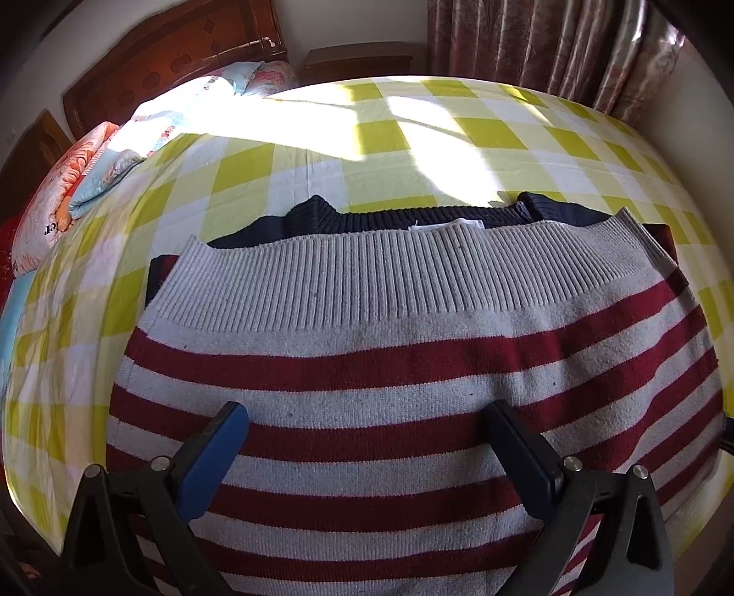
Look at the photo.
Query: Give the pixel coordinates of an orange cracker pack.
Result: not in view
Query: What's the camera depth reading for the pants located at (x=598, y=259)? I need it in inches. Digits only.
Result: not in frame
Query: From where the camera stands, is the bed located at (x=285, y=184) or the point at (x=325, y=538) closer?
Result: point at (x=325, y=538)
